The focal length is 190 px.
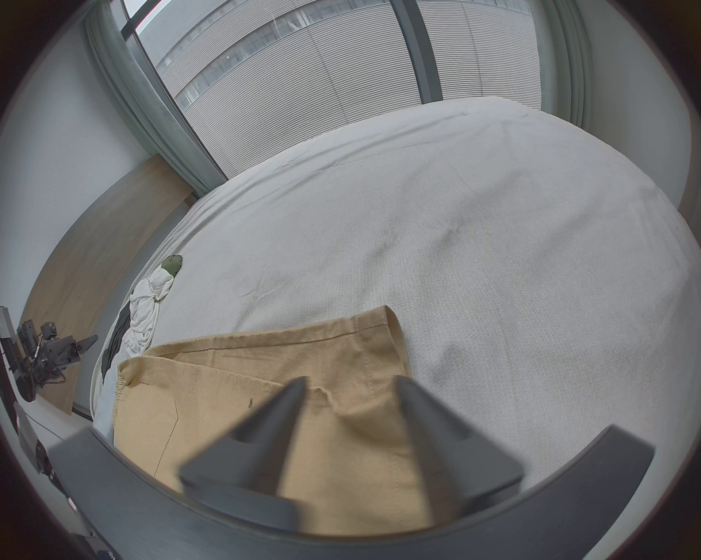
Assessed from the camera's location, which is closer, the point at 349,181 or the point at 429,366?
the point at 429,366

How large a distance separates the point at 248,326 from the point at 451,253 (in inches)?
8.29

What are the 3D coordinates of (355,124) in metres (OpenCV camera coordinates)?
(0.027, -0.682, 0.680)

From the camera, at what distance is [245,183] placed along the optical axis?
665 mm

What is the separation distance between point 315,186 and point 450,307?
0.323 m

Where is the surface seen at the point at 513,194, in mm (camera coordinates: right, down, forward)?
(187, -98, 161)

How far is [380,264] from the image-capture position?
0.549ft

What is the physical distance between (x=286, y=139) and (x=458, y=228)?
118.9 cm

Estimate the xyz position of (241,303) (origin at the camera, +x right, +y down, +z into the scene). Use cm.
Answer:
(-13.1, 2.8, 21.0)

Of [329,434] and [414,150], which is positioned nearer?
[329,434]

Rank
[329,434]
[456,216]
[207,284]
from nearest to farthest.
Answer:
[329,434] < [456,216] < [207,284]

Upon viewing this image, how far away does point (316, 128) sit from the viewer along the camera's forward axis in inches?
34.73

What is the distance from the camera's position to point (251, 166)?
103.2 cm

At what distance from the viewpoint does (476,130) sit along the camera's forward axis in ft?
0.972

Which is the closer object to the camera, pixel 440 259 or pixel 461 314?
pixel 461 314

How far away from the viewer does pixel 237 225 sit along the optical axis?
1.243ft

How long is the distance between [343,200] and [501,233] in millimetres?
209

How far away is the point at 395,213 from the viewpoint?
0.675ft

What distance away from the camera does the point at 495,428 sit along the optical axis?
0.068m

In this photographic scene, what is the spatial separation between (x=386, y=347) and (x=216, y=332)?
0.691ft

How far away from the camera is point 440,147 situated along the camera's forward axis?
0.280 meters

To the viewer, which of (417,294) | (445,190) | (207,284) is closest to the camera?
(417,294)

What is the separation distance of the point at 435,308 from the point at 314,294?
0.106 m
